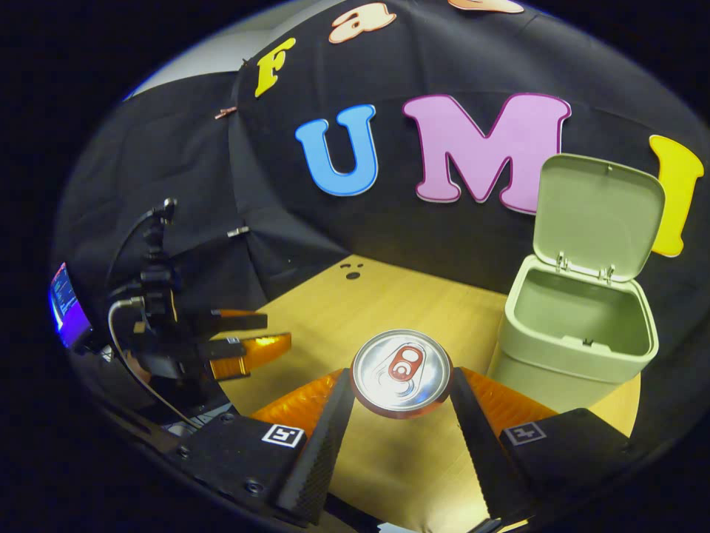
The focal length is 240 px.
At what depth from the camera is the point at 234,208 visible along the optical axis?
95.1 centimetres

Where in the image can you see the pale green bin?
(577, 337)

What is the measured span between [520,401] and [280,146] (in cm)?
94.8

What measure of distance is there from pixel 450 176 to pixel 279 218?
2.402ft

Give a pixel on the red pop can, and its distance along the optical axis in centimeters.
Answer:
(401,372), 11.5 centimeters

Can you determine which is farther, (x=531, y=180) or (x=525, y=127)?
(x=531, y=180)

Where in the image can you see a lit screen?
(67, 303)

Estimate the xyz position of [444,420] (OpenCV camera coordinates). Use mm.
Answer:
(139, 303, 312)

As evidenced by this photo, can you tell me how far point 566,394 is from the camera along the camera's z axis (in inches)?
5.62

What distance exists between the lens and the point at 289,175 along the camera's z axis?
2.669 feet

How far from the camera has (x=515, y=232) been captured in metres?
0.44

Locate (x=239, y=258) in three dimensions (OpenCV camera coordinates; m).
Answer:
(-0.531, -0.043, 1.000)

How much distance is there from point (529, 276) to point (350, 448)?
0.46m

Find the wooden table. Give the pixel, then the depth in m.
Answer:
[341, 311], 0.697 m

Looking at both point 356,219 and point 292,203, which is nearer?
point 356,219

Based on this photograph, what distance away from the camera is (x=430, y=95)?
365 mm

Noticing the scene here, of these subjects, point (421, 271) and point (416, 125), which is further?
point (421, 271)

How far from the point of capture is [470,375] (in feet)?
0.38

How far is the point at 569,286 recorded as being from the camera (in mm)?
267

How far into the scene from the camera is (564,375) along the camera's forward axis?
0.14 metres

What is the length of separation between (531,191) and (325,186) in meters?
0.60
